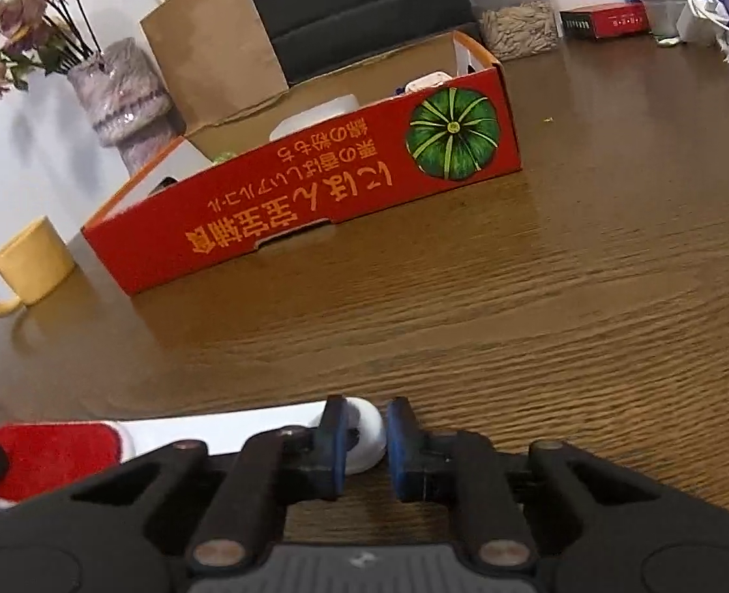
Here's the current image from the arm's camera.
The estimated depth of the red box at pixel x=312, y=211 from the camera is 32 centimeters.
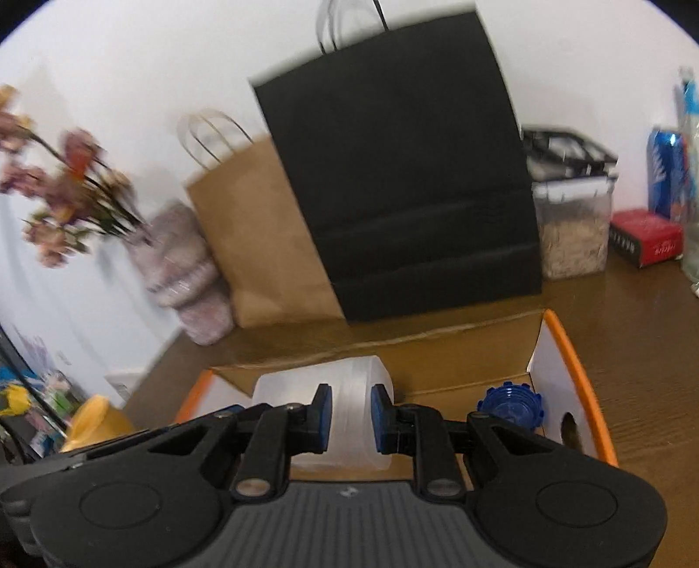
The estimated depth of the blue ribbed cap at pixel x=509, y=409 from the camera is 22 centimeters.
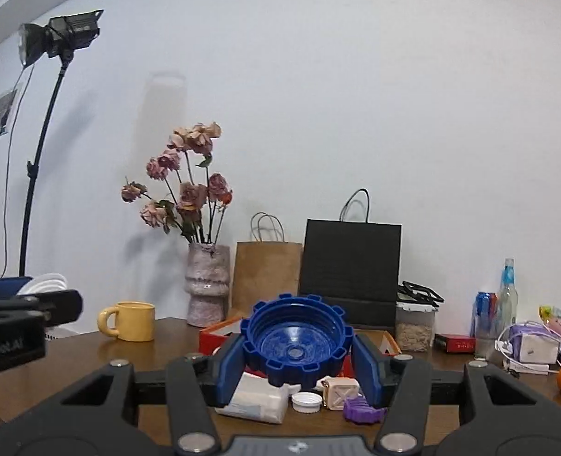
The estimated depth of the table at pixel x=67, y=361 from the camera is 47 centimeters.
